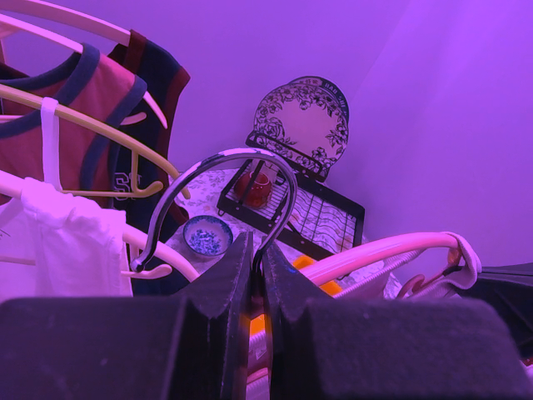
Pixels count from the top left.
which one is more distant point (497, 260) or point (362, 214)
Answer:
point (362, 214)
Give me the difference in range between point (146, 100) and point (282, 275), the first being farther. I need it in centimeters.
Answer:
28.3
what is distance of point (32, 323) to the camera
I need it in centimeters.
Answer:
3.2
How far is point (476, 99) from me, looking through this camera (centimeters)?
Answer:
74.9
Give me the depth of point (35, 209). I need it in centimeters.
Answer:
18.3
